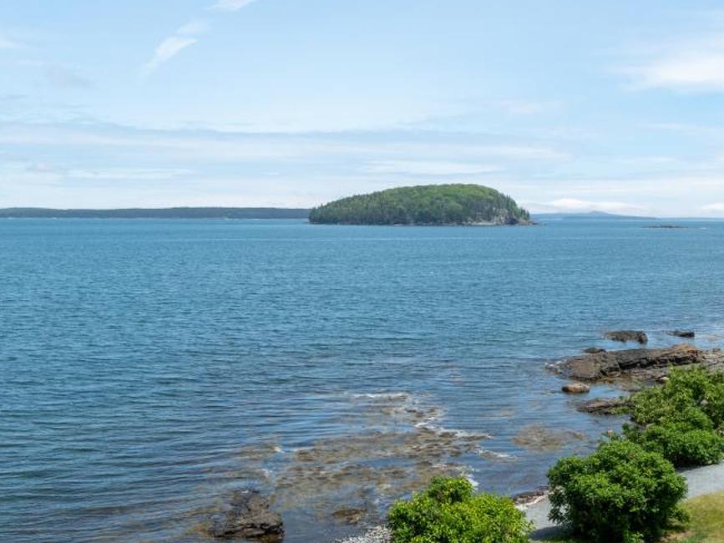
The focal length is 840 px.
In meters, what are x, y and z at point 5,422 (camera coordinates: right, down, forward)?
(-13.50, 5.86, 37.15)

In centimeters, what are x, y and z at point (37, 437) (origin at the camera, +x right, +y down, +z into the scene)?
(-1151, 607, 3469)

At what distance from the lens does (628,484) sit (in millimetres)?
17600

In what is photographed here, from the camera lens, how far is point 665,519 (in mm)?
17875

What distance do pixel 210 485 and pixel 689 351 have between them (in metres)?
28.7

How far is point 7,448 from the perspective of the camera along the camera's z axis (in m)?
33.4

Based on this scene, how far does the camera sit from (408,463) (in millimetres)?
29339

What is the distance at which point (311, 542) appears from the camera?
23.4 metres

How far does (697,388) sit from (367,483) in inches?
440

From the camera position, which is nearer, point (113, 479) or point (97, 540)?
point (97, 540)

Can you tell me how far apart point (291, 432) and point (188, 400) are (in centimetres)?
755

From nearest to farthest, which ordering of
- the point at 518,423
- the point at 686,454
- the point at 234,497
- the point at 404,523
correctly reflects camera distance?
the point at 404,523 < the point at 686,454 < the point at 234,497 < the point at 518,423

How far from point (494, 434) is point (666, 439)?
417 inches

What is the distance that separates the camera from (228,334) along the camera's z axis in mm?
59343

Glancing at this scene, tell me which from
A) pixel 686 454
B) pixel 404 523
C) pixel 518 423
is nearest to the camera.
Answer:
pixel 404 523

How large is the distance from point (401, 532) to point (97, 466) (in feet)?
55.6

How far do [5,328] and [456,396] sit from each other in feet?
122

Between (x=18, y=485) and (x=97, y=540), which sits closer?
(x=97, y=540)

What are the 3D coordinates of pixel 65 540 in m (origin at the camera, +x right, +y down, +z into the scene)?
(-7.41, 7.00, 24.49)

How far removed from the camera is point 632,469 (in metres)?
17.7

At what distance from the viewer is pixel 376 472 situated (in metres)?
28.6

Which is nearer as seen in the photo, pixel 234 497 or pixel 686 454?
pixel 686 454

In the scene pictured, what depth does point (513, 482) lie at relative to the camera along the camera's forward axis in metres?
26.6
